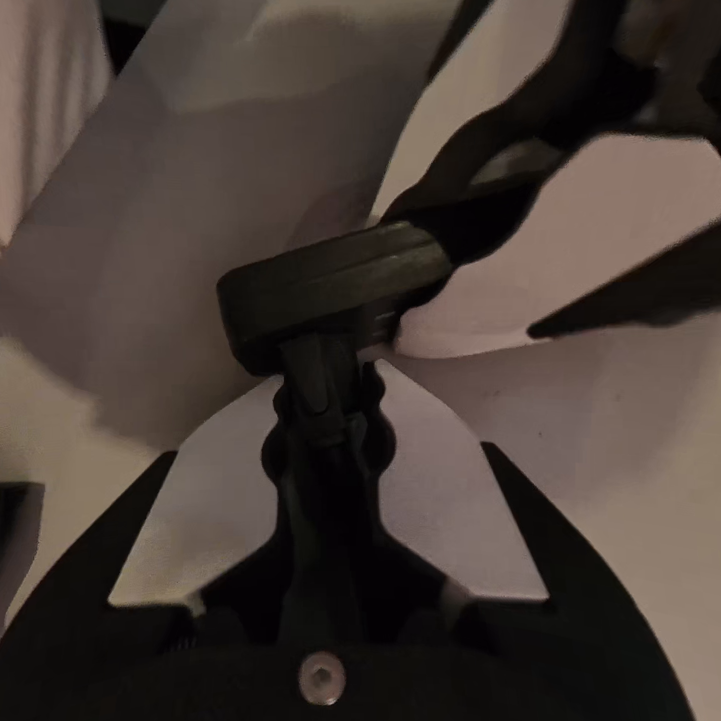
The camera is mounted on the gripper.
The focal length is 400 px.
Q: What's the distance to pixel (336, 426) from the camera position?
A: 11.9 centimetres.
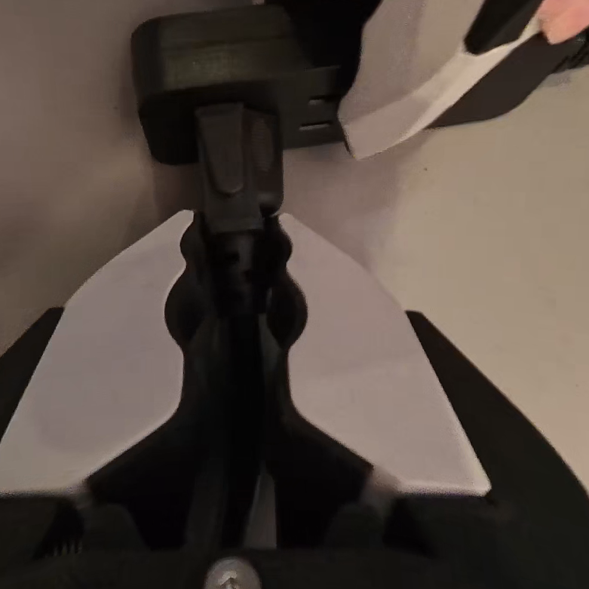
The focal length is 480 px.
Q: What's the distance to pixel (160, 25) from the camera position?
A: 11.6 centimetres.
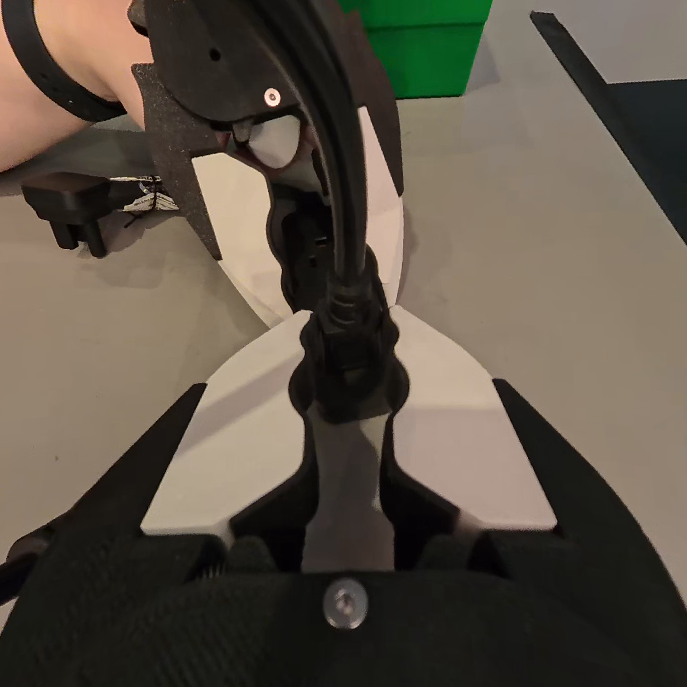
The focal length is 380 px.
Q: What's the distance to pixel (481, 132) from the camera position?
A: 27.9 centimetres.
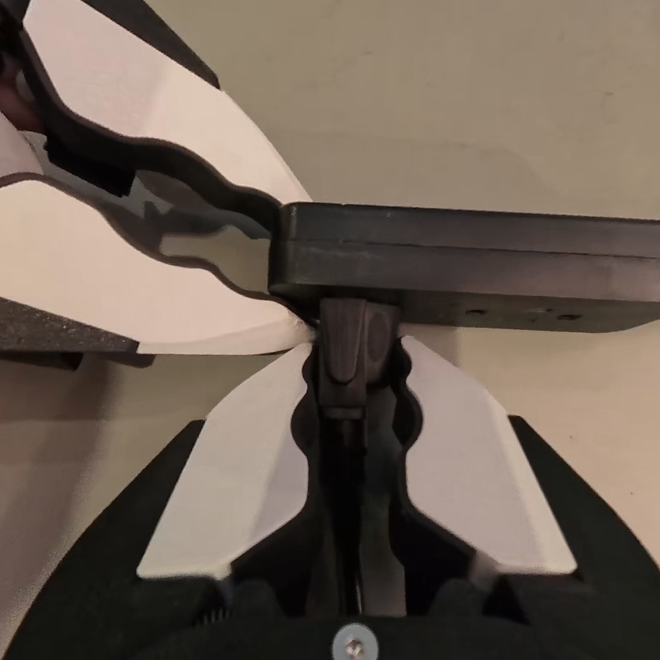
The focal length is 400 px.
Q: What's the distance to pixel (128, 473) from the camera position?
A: 14.7 centimetres.
